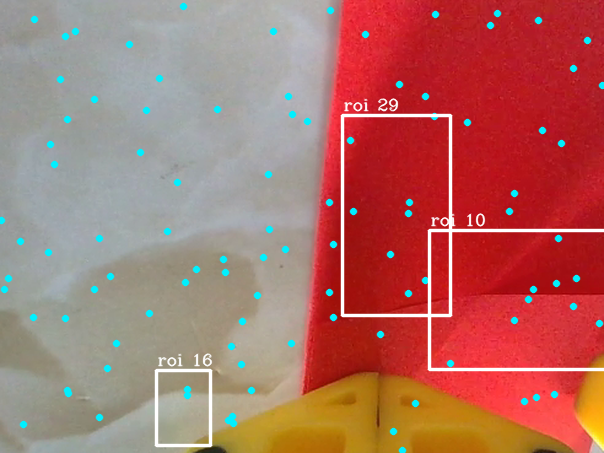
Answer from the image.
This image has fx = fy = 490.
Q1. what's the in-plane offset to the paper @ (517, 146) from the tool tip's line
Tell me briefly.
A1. Go 2.7cm to the right and 4.3cm up.

